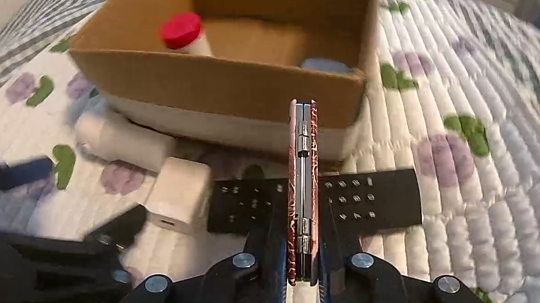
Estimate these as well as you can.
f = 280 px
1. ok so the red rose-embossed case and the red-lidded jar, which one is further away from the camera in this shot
the red-lidded jar
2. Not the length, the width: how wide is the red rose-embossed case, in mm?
roughly 11mm
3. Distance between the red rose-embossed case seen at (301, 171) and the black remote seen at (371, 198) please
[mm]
roughly 90mm
